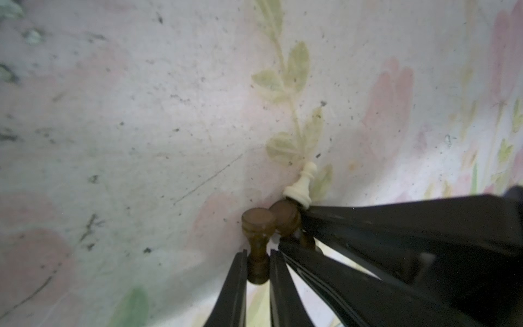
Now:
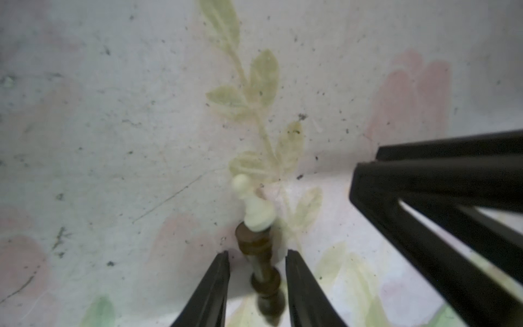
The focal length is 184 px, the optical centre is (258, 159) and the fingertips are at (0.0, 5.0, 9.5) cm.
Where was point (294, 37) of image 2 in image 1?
[322, 34]
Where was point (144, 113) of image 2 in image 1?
[194, 89]
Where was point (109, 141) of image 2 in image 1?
[155, 116]
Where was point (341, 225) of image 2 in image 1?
[343, 195]
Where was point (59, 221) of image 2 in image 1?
[90, 208]
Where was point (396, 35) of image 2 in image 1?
[386, 44]
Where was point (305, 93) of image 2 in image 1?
[326, 83]
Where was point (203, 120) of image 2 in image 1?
[247, 100]
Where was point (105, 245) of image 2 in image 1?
[143, 230]
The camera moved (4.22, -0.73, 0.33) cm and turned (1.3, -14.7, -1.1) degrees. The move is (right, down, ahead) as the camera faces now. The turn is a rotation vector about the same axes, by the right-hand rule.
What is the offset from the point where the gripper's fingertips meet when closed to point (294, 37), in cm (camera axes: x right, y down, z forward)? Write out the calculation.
Same point in image 1: (322, 34)
Lens distortion: small
Corrected for the turn = (322, 34) rotated by (-1.3, 14.7, 1.1) degrees = (383, 25)
Shift in x = 383 − 294 = 89 px
Pixels from centre = 383 − 258 = 125 px
Depth = (focal length × move right − pixels from centre × move ahead) / shift = (184 × 4.22 − 125 × 0.33) / 89 = (776.48 − 41.25) / 89 = 735.23 / 89 = 8.3 cm
Right of the camera ≈ 1.6 cm
Down from the camera ≈ -5.1 cm
From the fingertips = (right, down, depth) − fingertips = (1.6, -5.1, 8.3) − (0.0, 5.0, 9.5) = (1.6, -10.1, -1.2) cm
Between the fingers? no
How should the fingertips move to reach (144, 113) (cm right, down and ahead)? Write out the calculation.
Same point in image 1: (194, 89)
Lens distortion: small
Corrected for the turn = (194, 89) rotated by (-1.3, 14.7, 1.1) degrees = (245, 97)
Shift in x = 245 − 144 = 101 px
Pixels from centre = 245 − 258 = -13 px
Depth = (focal length × move right − pixels from centre × move ahead) / shift = (184 × 4.22 − (-13) × 0.33) / 101 = (776.48 − (-4.29)) / 101 = 780.77 / 101 = 7.7 cm
Right of the camera = (x − centre x) × depth / focal length = (144 − 258) × 7.7 / 184 = -4.8 cm
Down from the camera = (y − centre y) × depth / focal length = (113 − 159) × 7.7 / 184 = -1.9 cm
From the fingertips = (right, down, depth) − fingertips = (-4.8, -1.9, 7.7) − (0.0, 5.0, 9.5) = (-4.8, -6.9, -1.8) cm
Between the fingers? no
